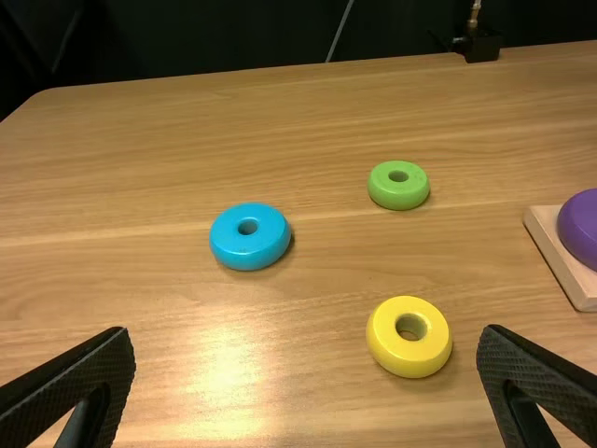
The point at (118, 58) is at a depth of 23 inches.
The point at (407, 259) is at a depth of 11 inches.
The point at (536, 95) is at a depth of 17 inches.
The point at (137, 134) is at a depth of 17 inches.
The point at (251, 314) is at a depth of 10 inches.
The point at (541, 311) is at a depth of 9 inches.
